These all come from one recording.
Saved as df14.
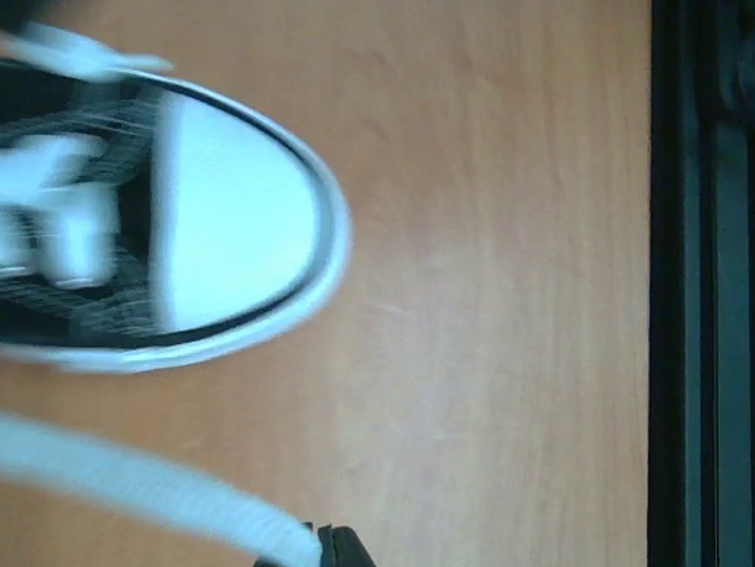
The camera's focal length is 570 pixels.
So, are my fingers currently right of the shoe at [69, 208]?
yes
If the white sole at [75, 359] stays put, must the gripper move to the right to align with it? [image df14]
no
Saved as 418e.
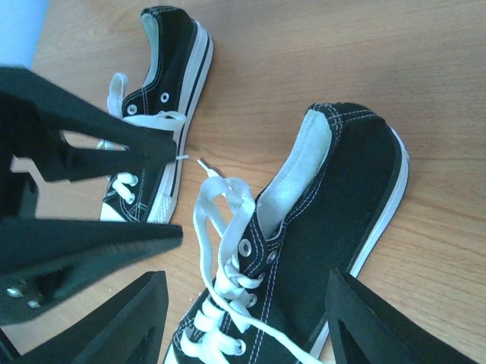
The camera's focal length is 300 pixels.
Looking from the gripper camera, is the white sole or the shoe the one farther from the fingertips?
the shoe
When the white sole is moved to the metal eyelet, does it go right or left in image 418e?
left
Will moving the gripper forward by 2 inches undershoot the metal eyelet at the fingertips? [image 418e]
yes
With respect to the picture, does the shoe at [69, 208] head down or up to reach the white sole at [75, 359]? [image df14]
down
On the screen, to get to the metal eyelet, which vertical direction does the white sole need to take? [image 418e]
down
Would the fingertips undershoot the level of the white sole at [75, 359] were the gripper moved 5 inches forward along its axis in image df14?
no
